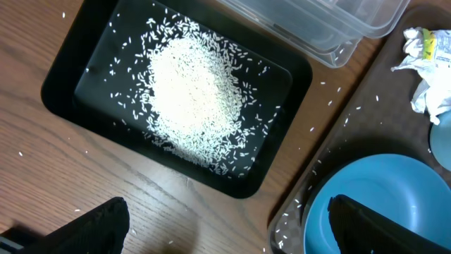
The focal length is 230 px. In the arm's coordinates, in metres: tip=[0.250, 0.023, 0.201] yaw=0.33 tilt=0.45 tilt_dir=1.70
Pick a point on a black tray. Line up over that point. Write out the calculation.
Black tray: pixel (75, 92)
Going straight down, the gripper lands at: (211, 149)
Error right in the picture ≈ -0.172 m
Error up in the picture ≈ 0.073 m
Picture right, in the arm's axes = (cos(yaw), sin(yaw)) = (cos(0.33), sin(0.33)) = (0.946, 0.324)
Picture up, in the arm's axes = (-sin(yaw), cos(yaw)) = (-0.324, 0.946)
Move = error right × picture right + error up × picture up = -0.172 × (0.946, 0.324) + 0.073 × (-0.324, 0.946) = (-0.186, 0.013) m
New position = tip + move = (0.250, 0.023) + (-0.186, 0.013) = (0.064, 0.036) m
Length of the move = √((-0.186)² + 0.013²) = 0.186 m
Lined up to begin with (within 0.02 m)? 0.186 ≥ 0.02, so no
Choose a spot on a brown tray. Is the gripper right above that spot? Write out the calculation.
Brown tray: pixel (385, 129)
Going straight down, the gripper lands at: (211, 149)
Error right in the picture ≈ 0.245 m
Error up in the picture ≈ 0.029 m
Picture right, in the arm's axes = (cos(yaw), sin(yaw)) = (cos(0.33), sin(0.33)) = (0.946, 0.324)
Picture up, in the arm's axes = (-sin(yaw), cos(yaw)) = (-0.324, 0.946)
Move = error right × picture right + error up × picture up = 0.245 × (0.946, 0.324) + 0.029 × (-0.324, 0.946) = (0.222, 0.107) m
New position = tip + move = (0.250, 0.023) + (0.222, 0.107) = (0.472, 0.130) m
Length of the move = √(0.222² + 0.107²) = 0.246 m
Lined up (within 0.02 m)? 0.246 ≥ 0.02, so no
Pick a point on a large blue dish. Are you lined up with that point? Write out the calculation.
Large blue dish: pixel (389, 182)
Going straight down, the gripper lands at: (211, 149)
Error right in the picture ≈ 0.248 m
Error up in the picture ≈ -0.045 m
Picture right, in the arm's axes = (cos(yaw), sin(yaw)) = (cos(0.33), sin(0.33)) = (0.946, 0.324)
Picture up, in the arm's axes = (-sin(yaw), cos(yaw)) = (-0.324, 0.946)
Move = error right × picture right + error up × picture up = 0.248 × (0.946, 0.324) + (-0.045) × (-0.324, 0.946) = (0.249, 0.038) m
New position = tip + move = (0.250, 0.023) + (0.249, 0.038) = (0.499, 0.061) m
Length of the move = √(0.249² + 0.038²) = 0.252 m
Lined up (within 0.02 m)? 0.252 ≥ 0.02, so no
